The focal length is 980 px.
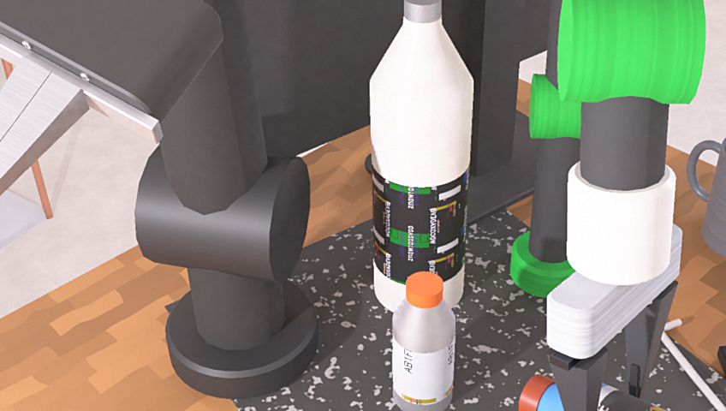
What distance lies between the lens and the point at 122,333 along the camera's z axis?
934 millimetres

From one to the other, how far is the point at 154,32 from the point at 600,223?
0.804ft

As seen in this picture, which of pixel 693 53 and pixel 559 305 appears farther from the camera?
pixel 559 305

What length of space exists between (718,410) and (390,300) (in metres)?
0.306

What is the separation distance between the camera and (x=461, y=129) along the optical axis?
825 mm

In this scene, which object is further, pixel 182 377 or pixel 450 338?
pixel 182 377

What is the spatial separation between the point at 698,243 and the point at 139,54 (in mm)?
722

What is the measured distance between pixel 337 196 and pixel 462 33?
9.04 inches

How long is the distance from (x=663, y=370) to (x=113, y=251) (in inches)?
54.15

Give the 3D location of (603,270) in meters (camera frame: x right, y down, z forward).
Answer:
(0.127, 0.034, 0.521)

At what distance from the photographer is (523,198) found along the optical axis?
107.9 centimetres

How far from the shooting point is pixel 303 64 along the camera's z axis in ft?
2.963

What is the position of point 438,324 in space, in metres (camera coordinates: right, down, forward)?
(0.061, 0.095, 0.787)

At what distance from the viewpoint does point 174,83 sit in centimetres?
47.7

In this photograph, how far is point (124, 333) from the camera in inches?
36.77

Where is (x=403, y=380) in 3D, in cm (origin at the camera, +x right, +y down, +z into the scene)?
(3.4, 14.7, 82.4)

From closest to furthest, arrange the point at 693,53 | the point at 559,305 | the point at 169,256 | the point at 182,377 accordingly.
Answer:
the point at 693,53 → the point at 559,305 → the point at 169,256 → the point at 182,377

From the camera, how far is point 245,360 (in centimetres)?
85.0

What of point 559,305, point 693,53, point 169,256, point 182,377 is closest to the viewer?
point 693,53

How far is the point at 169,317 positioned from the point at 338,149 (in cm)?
35.6

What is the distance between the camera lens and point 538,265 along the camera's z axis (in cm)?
94.1

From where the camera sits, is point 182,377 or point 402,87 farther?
point 182,377

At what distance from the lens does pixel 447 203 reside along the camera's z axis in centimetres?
86.2
